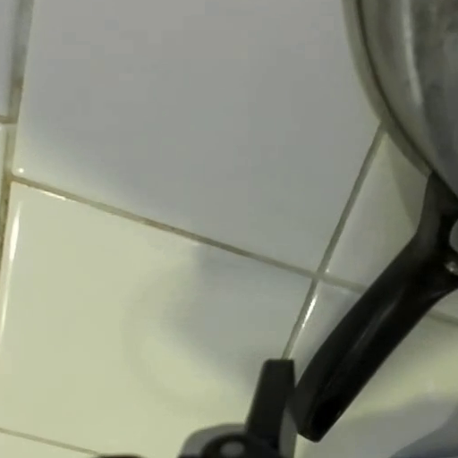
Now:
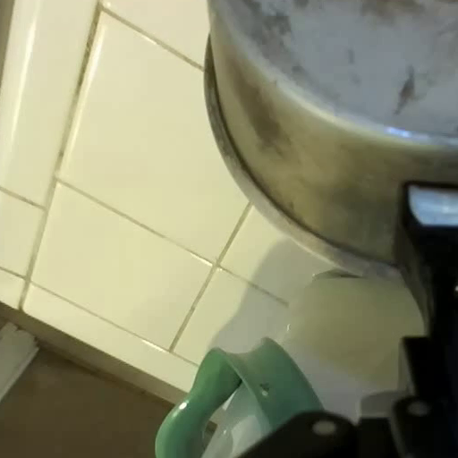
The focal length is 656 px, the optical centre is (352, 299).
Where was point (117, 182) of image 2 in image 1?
[70, 409]
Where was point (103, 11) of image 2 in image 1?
[15, 181]
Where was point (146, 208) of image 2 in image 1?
[118, 435]
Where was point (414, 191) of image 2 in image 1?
moved
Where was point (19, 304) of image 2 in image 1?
out of view
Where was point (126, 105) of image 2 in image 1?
[68, 304]
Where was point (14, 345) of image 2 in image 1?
out of view
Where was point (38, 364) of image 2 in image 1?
out of view
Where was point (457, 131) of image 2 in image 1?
moved
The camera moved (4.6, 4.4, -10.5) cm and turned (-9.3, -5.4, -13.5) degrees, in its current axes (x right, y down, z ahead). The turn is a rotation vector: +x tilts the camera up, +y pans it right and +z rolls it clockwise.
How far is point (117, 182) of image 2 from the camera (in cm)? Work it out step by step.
In image 1: (70, 409)
Lens distortion: small
Without the rotation = (70, 409) rotated by (9.3, 5.4, 13.5) degrees = (137, 242)
Disparity in y = 242 - 182 = 60 px
Pixels from centre = 242 - 299 = -57 px
Depth = (focal length * move down - pixels from centre * move ahead) / disparity = (656 * 4.4 - (-57) * (-10.5)) / 60 = (2886.4 - 598.5) / 60 = 2287.9 / 60 = 38.1 cm
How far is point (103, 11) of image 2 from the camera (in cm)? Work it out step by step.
In image 1: (15, 181)
Lens distortion: small
Without the rotation = (15, 181) rotated by (9.3, 5.4, 13.5) degrees = (123, 4)
Disparity in x = 123 - 103 = 20 px
Pixels from centre = 123 - 352 = -229 px
Depth = (focal length * move right - pixels from centre * move ahead) / disparity = (656 * 4.6 - (-229) * (-10.5)) / 20 = (3017.6 - 2404.5) / 20 = 613.1 / 20 = 30.7 cm
